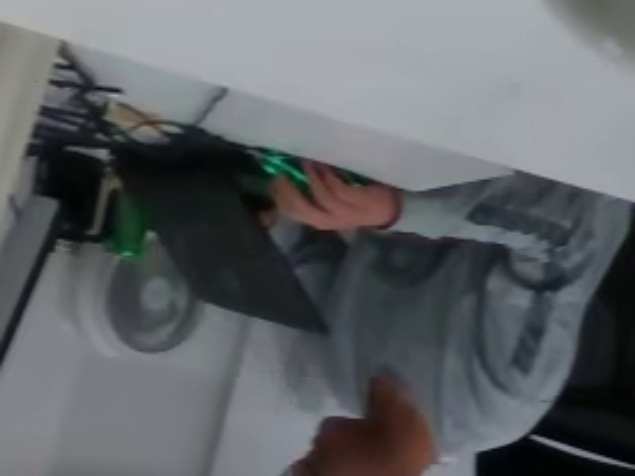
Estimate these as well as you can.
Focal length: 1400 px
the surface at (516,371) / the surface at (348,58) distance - 1.3 metres
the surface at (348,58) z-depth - 0.6 metres
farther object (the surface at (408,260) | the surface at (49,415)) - the surface at (49,415)
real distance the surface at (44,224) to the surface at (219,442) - 1.3 metres
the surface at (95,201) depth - 2.2 metres
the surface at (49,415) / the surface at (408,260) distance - 1.3 metres
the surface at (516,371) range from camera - 1.9 metres
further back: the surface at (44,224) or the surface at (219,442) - the surface at (219,442)
